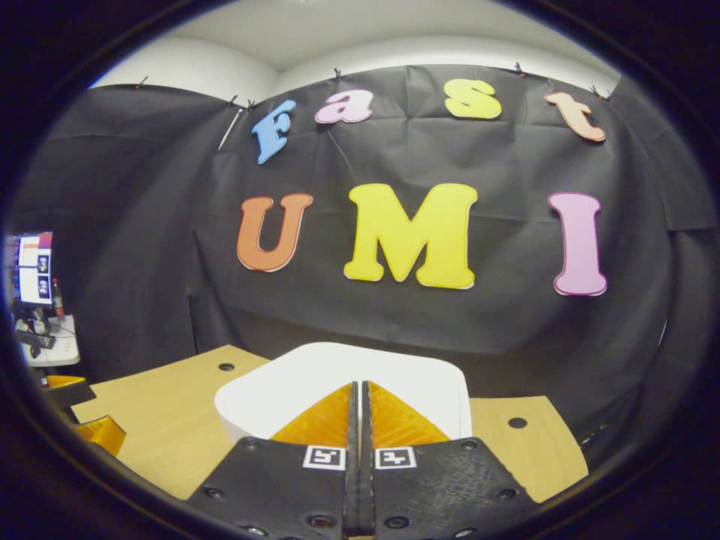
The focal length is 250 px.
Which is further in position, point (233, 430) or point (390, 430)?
point (233, 430)

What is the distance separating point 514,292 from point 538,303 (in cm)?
7.3

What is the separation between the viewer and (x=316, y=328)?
0.684 m

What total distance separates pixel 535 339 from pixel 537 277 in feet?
0.579

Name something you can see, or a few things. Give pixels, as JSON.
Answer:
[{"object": "lid", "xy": [345, 370]}, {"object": "table", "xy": [158, 421]}]

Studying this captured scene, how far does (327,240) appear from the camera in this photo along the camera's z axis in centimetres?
68.6

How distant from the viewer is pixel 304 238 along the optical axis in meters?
0.714

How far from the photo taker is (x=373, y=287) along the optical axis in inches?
25.03

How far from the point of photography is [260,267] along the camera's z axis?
0.770 m

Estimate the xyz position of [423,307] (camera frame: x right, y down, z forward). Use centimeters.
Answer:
(16.1, 10.8, 58.4)

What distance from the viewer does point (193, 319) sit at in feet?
2.928

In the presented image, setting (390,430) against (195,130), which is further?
(195,130)

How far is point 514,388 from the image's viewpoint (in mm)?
485

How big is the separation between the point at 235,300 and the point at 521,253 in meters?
0.933

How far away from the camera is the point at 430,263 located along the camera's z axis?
57.6 cm

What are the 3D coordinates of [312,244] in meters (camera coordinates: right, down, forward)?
(-0.143, -0.086, 0.704)

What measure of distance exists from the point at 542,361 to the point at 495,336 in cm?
18.0

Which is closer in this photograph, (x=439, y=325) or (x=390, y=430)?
(x=390, y=430)
